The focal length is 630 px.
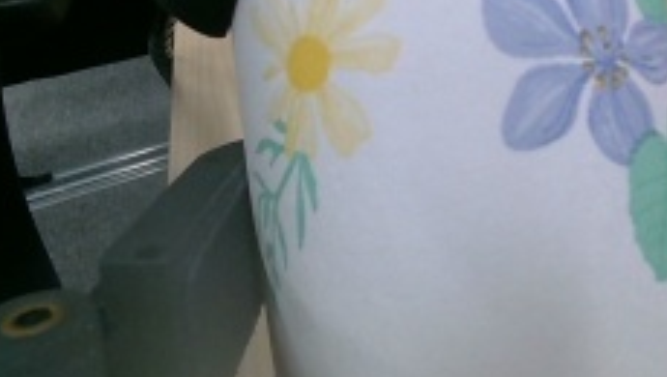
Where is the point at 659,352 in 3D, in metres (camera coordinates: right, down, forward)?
(0.033, 0.017, 0.061)

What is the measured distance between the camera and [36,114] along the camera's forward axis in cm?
167.0

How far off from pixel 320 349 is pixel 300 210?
1.5 centimetres

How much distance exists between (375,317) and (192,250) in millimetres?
21

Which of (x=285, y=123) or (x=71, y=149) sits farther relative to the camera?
(x=71, y=149)

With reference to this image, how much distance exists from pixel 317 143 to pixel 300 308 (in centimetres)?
1.8

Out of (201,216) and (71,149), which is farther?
(71,149)

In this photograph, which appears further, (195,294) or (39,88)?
(39,88)

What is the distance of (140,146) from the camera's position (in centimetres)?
148.7

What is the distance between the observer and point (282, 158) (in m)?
0.068

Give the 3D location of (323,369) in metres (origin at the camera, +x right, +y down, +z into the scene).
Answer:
(-0.001, 0.019, 0.069)

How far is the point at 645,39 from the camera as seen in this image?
0.060 meters

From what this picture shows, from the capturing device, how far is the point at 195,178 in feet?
0.283

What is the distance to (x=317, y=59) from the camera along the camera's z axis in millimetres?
62

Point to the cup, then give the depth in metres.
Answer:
[471, 152], 0.059 metres

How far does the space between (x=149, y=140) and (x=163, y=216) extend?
57.89 inches

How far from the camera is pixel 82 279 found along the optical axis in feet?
4.053

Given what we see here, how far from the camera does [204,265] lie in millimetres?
71
